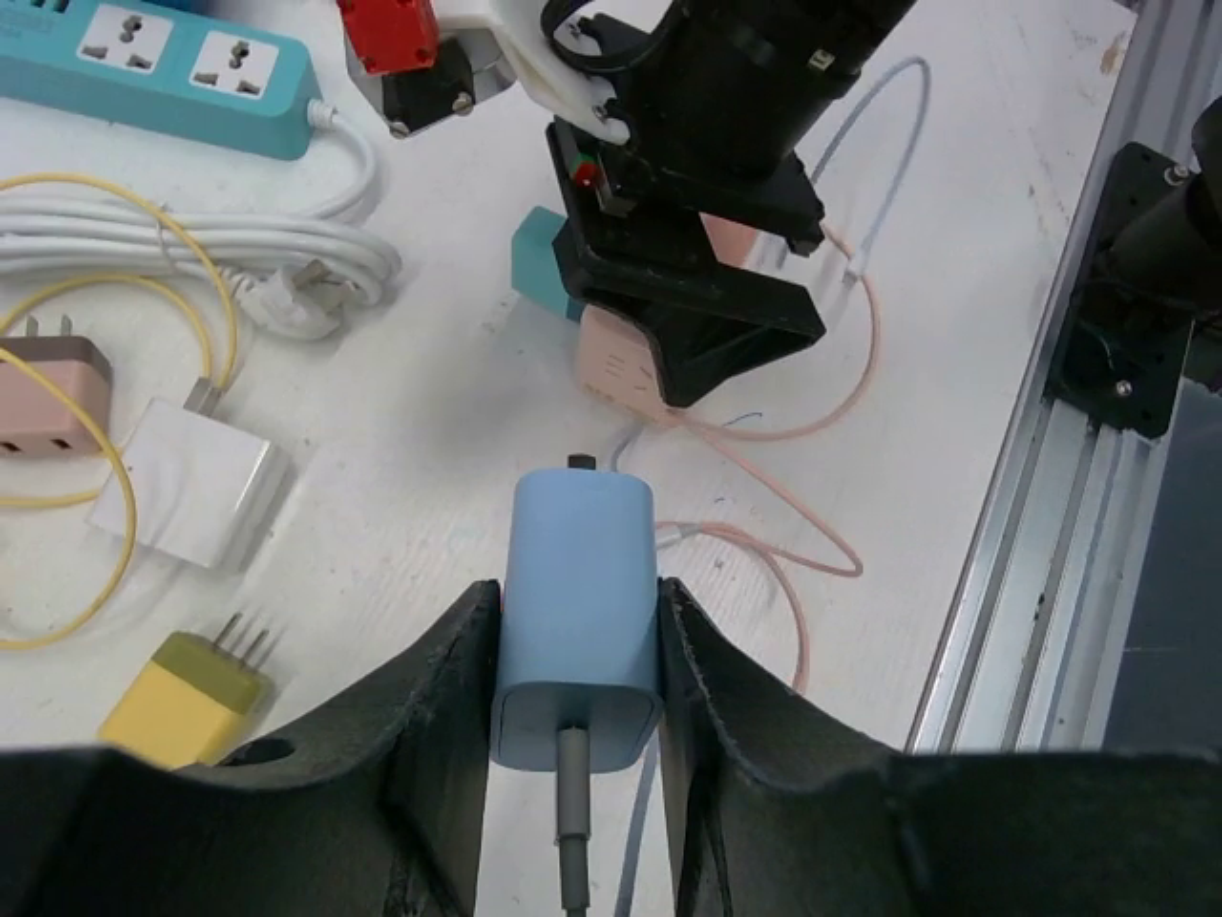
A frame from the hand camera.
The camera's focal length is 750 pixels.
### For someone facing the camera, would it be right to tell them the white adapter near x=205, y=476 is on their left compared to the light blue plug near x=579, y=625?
No

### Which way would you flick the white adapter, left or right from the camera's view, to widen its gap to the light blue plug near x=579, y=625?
Left

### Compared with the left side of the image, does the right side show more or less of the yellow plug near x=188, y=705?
Less

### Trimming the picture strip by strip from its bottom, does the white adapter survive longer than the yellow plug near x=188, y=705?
Yes

